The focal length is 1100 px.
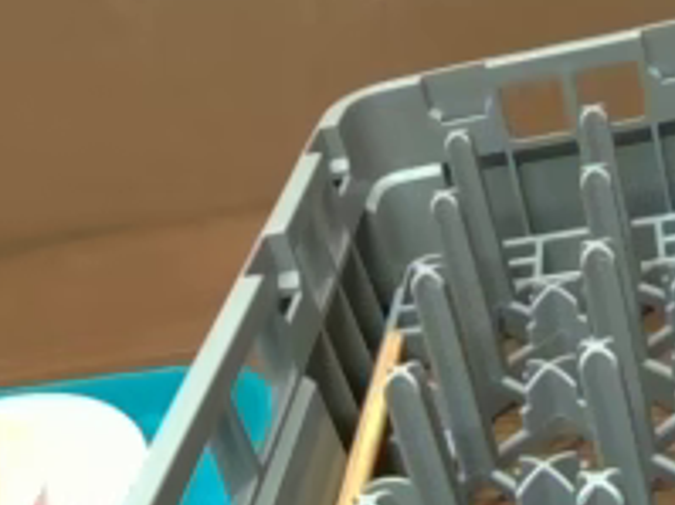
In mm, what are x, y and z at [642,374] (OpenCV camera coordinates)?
(109, 43, 391)

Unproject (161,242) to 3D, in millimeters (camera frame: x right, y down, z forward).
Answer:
(-106, -7, 667)

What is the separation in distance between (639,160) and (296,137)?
22.9cm

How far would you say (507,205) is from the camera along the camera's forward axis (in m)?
0.491

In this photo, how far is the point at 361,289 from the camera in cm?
45.3

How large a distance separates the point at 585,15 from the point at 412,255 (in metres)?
0.176

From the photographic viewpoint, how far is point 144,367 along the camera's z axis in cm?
53.8

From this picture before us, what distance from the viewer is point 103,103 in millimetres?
655

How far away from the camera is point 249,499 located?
0.317m

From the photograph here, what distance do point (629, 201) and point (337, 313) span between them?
5.89 inches

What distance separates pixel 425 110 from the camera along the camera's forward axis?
1.577 feet

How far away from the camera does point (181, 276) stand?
61.5 centimetres

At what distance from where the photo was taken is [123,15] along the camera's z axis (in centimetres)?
62.4

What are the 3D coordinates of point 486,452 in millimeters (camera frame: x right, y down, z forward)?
(50, 67, 369)

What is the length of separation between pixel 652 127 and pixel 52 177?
0.386 meters

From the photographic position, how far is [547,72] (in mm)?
456
